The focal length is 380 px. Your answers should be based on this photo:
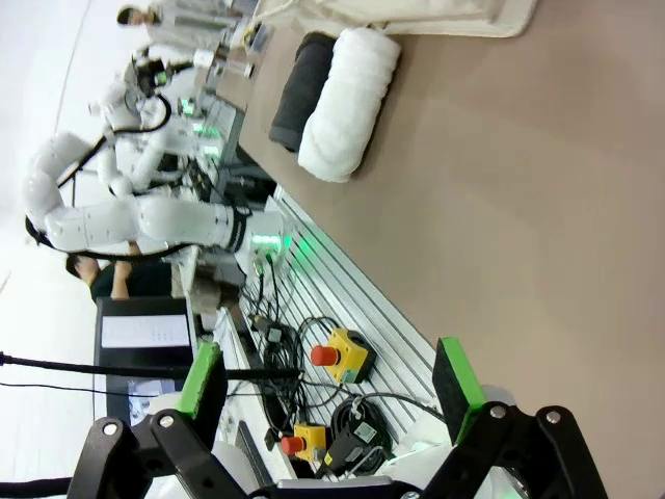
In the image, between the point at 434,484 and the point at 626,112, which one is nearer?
the point at 434,484

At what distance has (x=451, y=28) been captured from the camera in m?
0.347

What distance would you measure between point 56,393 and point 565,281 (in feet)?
10.657

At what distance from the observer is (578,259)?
0.824ft

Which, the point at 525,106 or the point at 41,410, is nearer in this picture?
the point at 525,106

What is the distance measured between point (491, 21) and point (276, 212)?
0.857 meters

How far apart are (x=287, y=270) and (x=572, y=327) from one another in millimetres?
811

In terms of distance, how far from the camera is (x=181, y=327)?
4.094 feet

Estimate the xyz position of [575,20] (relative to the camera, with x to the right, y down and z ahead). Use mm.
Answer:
(219, -218, 245)

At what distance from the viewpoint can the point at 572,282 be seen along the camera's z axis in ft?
0.831

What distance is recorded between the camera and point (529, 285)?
0.941 feet

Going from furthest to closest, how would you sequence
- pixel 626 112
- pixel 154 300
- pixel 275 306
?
pixel 154 300 > pixel 275 306 > pixel 626 112

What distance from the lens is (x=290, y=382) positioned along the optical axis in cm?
86.5

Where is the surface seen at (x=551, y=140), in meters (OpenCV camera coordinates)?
(0.185, -0.101, 0.277)

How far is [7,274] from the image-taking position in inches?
119.08

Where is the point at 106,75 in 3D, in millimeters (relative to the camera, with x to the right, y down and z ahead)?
(-3019, -2422, 3941)

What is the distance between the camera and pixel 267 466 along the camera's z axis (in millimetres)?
896

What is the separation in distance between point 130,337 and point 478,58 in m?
1.257

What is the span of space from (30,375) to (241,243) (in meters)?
2.687

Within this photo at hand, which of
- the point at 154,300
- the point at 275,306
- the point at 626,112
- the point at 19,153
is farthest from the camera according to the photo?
the point at 19,153

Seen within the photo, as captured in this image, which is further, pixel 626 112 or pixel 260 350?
pixel 260 350

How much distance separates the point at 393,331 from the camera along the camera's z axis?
2.106ft

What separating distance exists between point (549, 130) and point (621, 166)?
0.253ft
